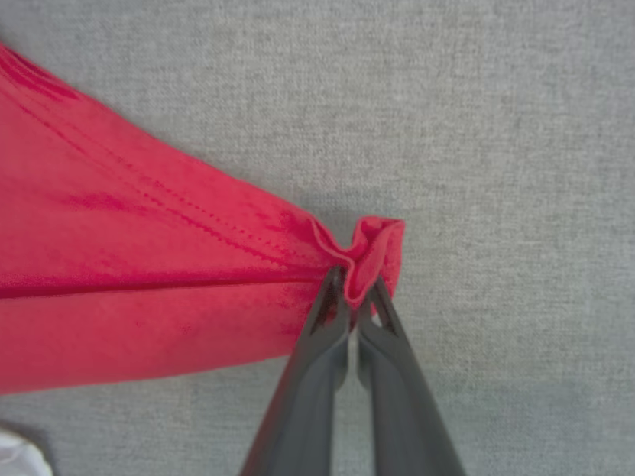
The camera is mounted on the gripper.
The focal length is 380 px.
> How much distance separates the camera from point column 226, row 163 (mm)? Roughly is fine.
Depth: 123 millimetres.
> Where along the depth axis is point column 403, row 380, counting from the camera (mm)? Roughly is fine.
Approximately 66 millimetres.
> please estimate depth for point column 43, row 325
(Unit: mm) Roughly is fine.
Maybe 126 millimetres.
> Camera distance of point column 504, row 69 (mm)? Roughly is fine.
I'd estimate 118 millimetres.
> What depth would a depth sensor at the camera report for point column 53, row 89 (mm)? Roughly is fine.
Somewhere near 121 millimetres.
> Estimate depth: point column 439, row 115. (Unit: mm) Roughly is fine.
About 119 millimetres.
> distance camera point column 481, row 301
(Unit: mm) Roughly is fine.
It's 124 millimetres away.
